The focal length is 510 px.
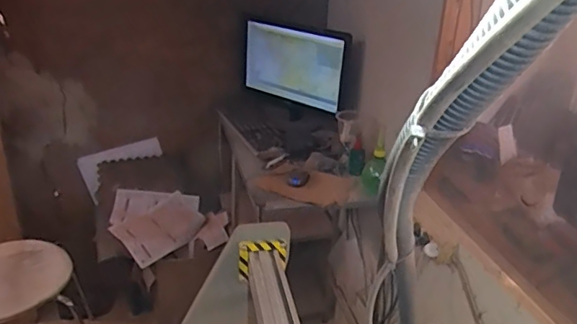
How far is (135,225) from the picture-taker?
1.804 metres

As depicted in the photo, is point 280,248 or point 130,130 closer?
point 280,248

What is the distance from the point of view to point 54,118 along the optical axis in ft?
5.862

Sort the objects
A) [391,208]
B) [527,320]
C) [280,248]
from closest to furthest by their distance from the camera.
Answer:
[391,208]
[280,248]
[527,320]

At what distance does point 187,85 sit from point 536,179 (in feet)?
3.998

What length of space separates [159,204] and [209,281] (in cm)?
114.5

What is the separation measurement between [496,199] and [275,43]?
86.0 centimetres

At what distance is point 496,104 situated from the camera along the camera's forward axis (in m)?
2.177

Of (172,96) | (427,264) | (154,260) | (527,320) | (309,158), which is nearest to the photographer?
(527,320)

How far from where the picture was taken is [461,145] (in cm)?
165.0

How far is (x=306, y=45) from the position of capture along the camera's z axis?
1.667 metres

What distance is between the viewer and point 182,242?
1.737 meters

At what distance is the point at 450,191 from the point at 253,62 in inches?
30.87

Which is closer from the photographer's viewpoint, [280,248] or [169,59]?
[280,248]

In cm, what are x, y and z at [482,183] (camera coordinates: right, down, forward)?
(56.1, 6.1, 143.0)

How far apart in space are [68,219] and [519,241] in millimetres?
1624

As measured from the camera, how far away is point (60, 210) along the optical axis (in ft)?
6.489

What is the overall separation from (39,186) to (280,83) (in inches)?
39.30

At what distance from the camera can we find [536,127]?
2.103 meters

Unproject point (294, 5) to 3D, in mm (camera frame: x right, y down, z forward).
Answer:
(25, -569, 1865)

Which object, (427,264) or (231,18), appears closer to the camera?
(427,264)

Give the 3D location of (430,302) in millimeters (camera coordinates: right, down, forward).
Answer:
(333, 329, 1155)

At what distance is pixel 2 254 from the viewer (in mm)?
1612
